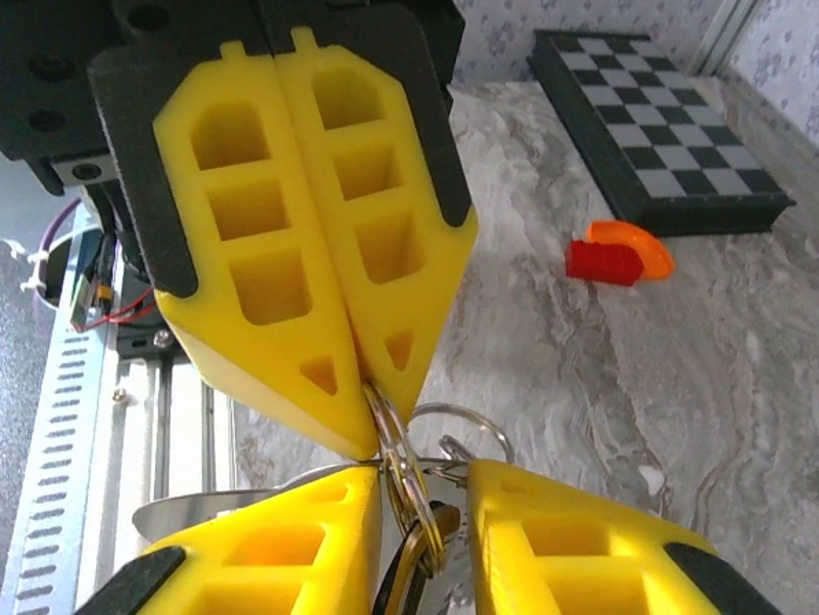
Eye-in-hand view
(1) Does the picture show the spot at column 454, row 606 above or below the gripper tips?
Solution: below
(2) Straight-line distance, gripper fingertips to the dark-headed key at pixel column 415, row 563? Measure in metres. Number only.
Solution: 0.012
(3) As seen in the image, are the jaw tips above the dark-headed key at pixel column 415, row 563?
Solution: yes
